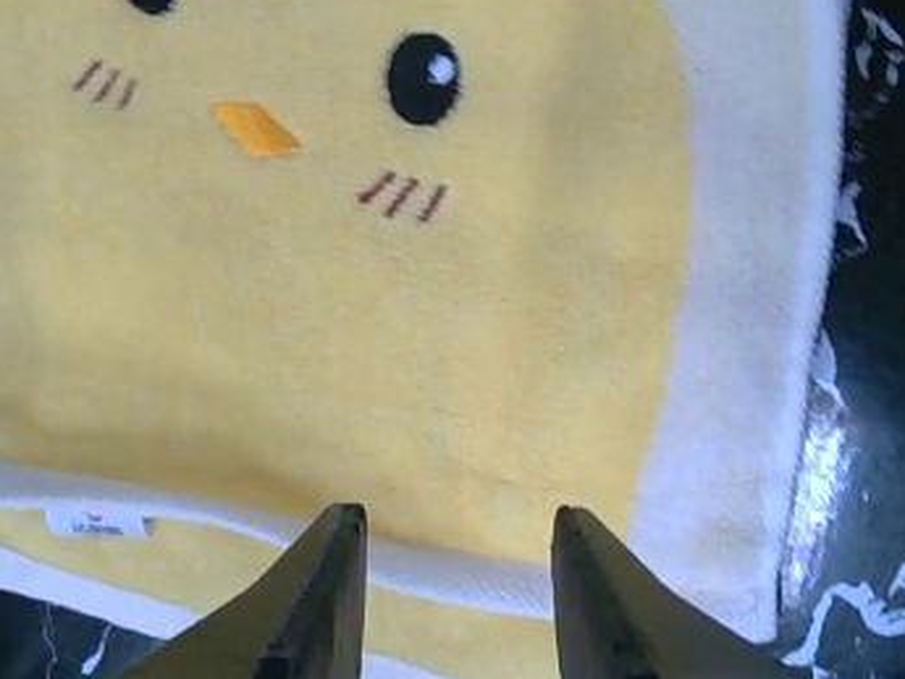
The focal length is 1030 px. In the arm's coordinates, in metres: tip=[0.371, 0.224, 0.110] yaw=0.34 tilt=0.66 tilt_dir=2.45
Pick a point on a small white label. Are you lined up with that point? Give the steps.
Small white label: at (106, 525)
Where the gripper would land if lowered vertically: (613, 362)
Gap right in the image ≈ -0.155 m
Gap up in the image ≈ -0.067 m
Image right, in the arm's axes = (cos(yaw), sin(yaw)) = (cos(0.34), sin(0.34)) = (0.943, 0.333)
Image up, in the arm's axes = (-sin(yaw), cos(yaw)) = (-0.333, 0.943)
Move = gap right · image right + gap up · image up = -0.155 · (0.943, 0.333) + (-0.067) · (-0.333, 0.943) = (-0.124, -0.115) m
Target = tip + move = (0.371, 0.224) + (-0.124, -0.115) = (0.247, 0.109) m
Distance to move = √((-0.124)² + (-0.115)²) = 0.169 m
Lined up (within 0.02 m)? 0.169 ≥ 0.02, so no
